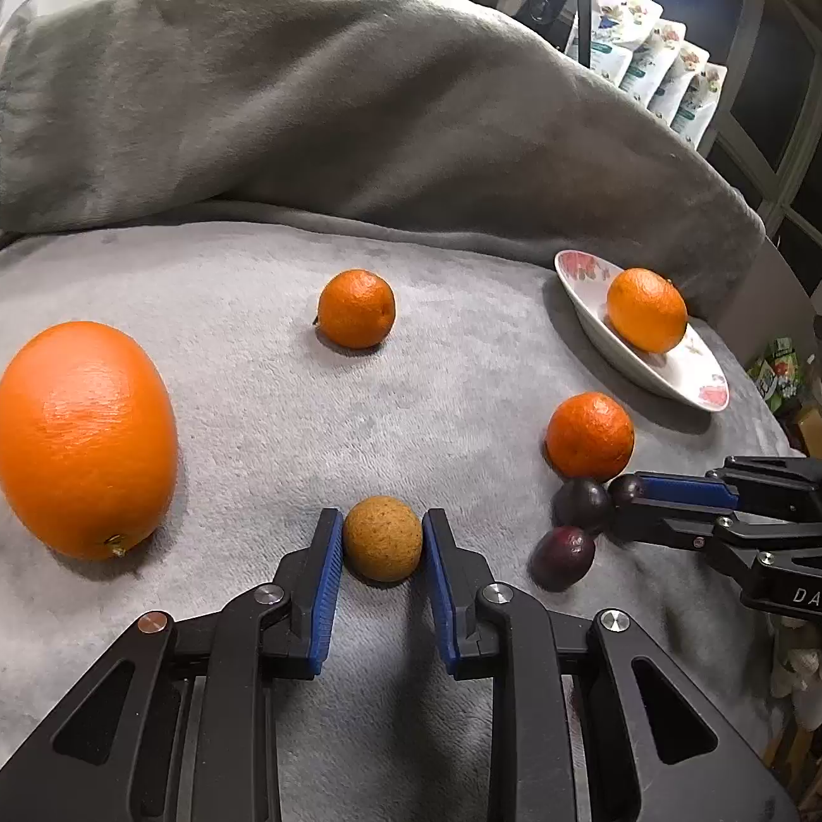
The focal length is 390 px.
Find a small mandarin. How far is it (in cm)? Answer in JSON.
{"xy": [355, 308], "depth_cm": 16.0}
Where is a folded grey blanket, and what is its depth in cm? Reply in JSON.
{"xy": [328, 127], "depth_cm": 19.7}
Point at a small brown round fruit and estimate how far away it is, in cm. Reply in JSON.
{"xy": [383, 545], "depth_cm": 10.6}
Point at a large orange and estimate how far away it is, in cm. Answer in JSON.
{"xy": [83, 437], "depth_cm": 7.2}
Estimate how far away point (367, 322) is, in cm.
16.5
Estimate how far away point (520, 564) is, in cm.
12.8
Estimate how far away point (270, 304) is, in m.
0.185
